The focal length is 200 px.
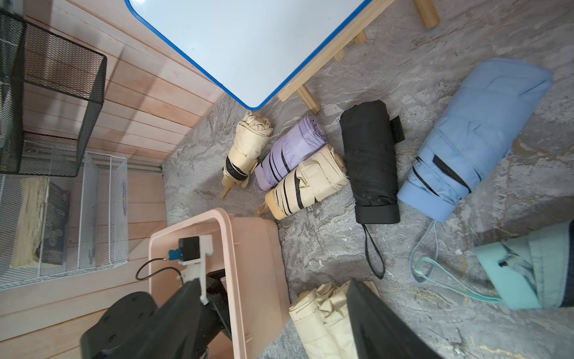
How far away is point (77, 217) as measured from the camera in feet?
1.982

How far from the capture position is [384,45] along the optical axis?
0.299 metres

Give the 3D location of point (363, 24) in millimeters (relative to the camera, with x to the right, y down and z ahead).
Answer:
(105, -169, 238)

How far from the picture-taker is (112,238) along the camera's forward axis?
1.939 feet

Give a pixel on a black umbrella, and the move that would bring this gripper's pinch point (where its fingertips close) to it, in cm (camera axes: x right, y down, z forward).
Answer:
[369, 162], offset (12.5, -6.9, 17.1)

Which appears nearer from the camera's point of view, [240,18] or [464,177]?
[464,177]

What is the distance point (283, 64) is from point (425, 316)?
355 millimetres

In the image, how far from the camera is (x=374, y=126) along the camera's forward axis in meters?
0.266

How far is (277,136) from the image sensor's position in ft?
1.392

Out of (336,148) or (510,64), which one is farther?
(336,148)

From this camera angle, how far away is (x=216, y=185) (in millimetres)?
560

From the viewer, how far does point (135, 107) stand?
58.7 cm

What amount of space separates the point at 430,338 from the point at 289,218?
0.241 metres

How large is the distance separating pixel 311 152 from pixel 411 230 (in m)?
0.173

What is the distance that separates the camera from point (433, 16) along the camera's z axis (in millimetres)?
247

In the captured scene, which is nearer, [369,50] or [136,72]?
[369,50]

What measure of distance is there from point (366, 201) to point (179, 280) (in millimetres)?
442

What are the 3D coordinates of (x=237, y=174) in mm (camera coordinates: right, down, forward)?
(-83, -5, 438)
